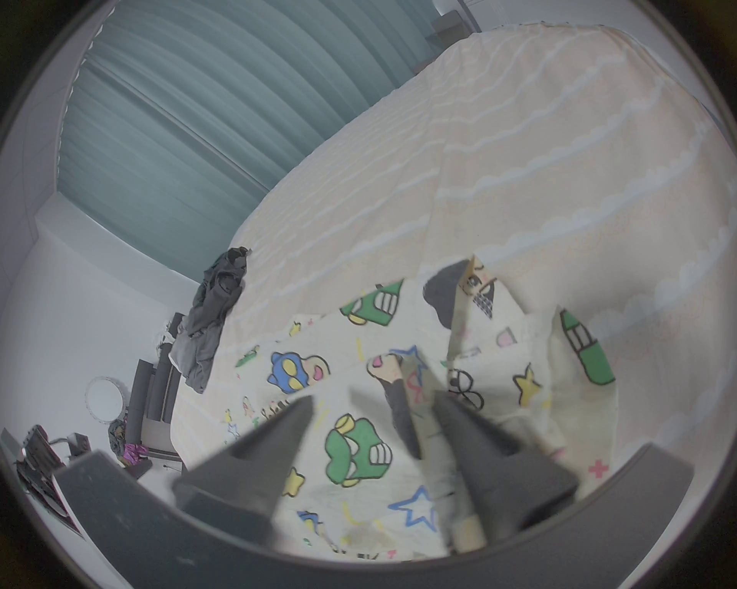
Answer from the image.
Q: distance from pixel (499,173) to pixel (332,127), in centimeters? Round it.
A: 140
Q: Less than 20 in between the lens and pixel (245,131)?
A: No
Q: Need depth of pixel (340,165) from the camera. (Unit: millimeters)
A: 467
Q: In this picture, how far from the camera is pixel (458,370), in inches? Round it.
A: 3
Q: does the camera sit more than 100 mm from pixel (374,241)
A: Yes
